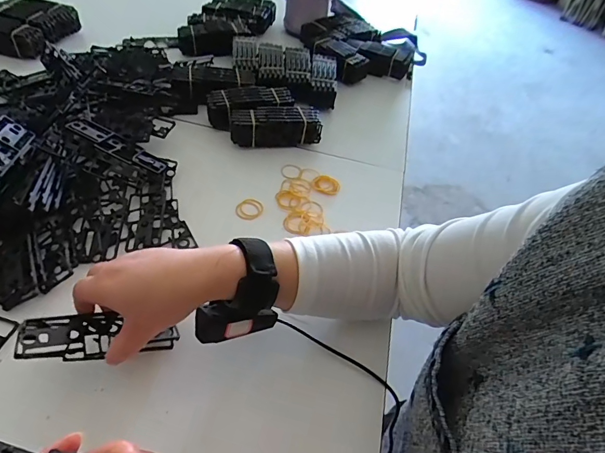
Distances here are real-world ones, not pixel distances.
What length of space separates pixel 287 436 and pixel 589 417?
0.265 m

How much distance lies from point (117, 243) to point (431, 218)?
1.511m

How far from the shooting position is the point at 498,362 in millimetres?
261

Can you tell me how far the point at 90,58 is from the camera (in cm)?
63.2

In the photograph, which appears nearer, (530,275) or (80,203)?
(530,275)

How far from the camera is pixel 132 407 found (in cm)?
35.3

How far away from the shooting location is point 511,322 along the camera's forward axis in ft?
0.803

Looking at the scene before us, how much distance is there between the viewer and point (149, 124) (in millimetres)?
547

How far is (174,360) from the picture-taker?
37.0cm

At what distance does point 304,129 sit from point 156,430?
415mm

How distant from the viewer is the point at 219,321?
1.134 ft

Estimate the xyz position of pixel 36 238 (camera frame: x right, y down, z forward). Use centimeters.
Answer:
(-28.6, 1.3, 42.9)

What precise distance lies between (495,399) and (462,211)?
1686mm

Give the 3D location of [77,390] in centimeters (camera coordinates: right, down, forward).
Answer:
(-19.1, 13.9, 34.0)

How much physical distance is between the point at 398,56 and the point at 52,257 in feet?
2.219

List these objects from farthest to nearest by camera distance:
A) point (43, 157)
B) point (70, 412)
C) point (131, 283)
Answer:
point (43, 157)
point (70, 412)
point (131, 283)

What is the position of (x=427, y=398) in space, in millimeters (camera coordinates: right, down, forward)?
(86, 119, 276)

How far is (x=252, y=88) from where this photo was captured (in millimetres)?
617

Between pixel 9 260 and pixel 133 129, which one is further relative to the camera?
pixel 133 129

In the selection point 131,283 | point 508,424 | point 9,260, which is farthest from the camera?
point 9,260

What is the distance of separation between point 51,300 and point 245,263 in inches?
8.67

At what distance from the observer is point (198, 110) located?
2.079 ft
